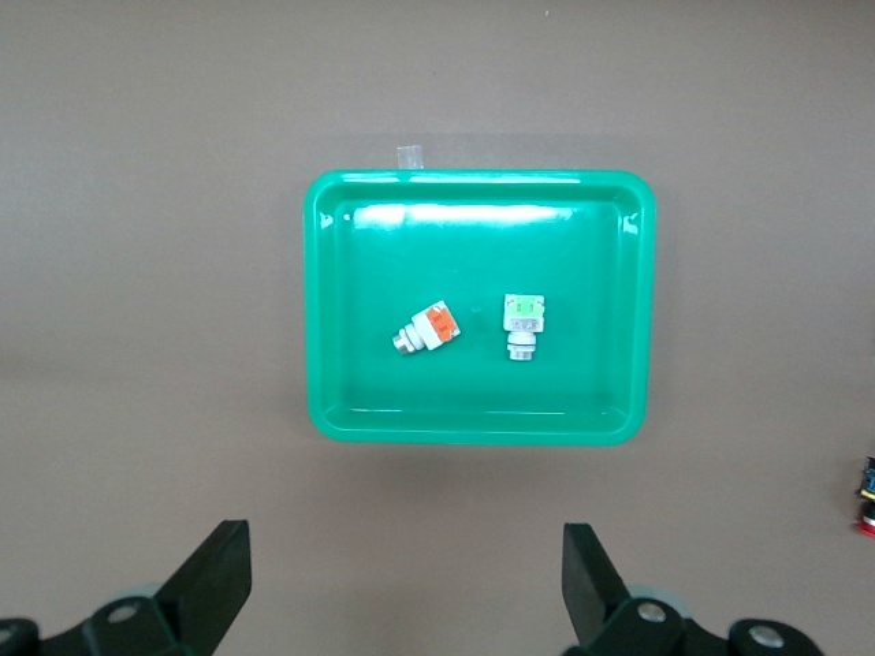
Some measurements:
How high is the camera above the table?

The camera is at 21.1 inches.

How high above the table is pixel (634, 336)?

It's 1.0 inches up.

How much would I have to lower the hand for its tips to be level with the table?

The tips are 14.9 inches up.

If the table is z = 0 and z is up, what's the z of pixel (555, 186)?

It's 0.7 inches up.

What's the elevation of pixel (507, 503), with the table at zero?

It's 0.0 inches up.

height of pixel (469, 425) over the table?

It's 0.7 inches up.

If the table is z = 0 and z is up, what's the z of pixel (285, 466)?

Its height is 0.0 inches.

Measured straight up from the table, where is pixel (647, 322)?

Its height is 1.0 inches.

